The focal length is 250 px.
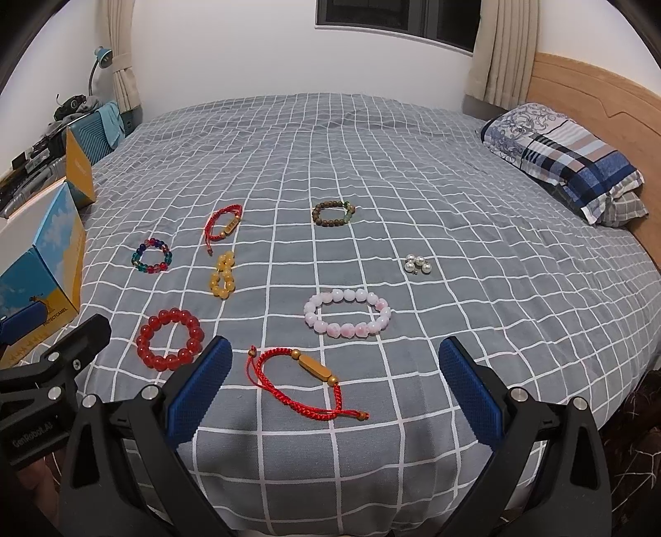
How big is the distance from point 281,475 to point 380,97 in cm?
129.9

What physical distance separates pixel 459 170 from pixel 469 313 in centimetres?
46.2

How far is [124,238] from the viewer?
0.29 meters

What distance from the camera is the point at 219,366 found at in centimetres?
9.2

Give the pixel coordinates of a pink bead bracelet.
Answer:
[347,312]

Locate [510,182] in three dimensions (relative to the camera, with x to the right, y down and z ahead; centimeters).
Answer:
(47.9, -24.0, 55.6)

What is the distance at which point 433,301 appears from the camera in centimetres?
25.2

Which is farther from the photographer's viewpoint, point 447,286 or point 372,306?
point 447,286

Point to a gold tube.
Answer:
(315,367)

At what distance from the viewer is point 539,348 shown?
19.7 centimetres

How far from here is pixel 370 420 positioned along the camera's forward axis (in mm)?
154

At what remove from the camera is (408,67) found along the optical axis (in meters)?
0.90

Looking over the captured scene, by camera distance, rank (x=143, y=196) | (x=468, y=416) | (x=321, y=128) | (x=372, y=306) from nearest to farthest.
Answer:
(x=468, y=416), (x=372, y=306), (x=143, y=196), (x=321, y=128)

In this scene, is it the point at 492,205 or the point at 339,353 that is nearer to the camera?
the point at 339,353

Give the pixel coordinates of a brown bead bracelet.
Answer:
(334, 212)

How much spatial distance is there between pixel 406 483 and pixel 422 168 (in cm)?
58.6

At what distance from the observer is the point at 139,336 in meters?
0.19

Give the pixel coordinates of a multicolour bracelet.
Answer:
(152, 256)

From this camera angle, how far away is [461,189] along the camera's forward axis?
45.4 centimetres

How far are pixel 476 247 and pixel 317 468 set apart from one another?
32.7 centimetres

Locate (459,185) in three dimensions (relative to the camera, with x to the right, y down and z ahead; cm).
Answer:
(25.4, -17.4, 46.8)
